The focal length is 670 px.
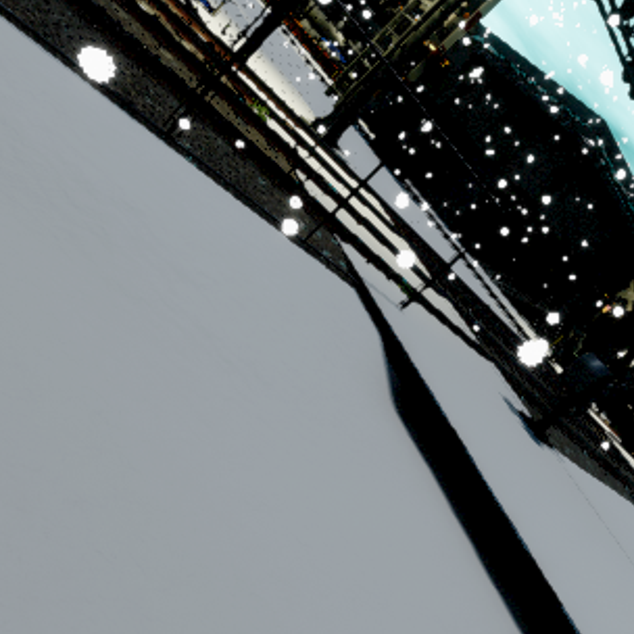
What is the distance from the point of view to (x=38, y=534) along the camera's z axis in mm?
2718

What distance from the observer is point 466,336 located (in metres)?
12.4

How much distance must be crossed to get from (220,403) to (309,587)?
4.71 feet

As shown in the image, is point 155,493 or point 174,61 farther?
point 174,61

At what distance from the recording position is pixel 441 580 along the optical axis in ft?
17.0

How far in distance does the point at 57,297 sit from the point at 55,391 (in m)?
0.85

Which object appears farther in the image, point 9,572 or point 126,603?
point 126,603

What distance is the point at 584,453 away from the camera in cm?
1654

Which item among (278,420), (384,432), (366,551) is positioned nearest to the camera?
(366,551)

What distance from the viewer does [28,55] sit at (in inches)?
228

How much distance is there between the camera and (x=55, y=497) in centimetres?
294

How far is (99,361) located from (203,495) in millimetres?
975

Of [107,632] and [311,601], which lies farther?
[311,601]

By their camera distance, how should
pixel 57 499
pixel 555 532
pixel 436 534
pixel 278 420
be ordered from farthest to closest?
1. pixel 555 532
2. pixel 436 534
3. pixel 278 420
4. pixel 57 499

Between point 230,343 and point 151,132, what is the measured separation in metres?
2.60

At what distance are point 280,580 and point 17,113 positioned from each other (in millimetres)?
3742

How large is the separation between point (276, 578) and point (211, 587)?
0.54 metres

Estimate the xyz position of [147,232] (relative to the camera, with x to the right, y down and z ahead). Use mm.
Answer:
(-1262, -604, 5412)

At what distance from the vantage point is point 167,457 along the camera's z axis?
3.73 meters

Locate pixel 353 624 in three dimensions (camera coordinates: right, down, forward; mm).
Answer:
(226, 1860, 3820)

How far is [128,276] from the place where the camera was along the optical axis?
16.2ft

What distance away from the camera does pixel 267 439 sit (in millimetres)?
4755

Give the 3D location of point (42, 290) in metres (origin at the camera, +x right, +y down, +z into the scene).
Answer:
(-1.54, -0.12, 4.08)
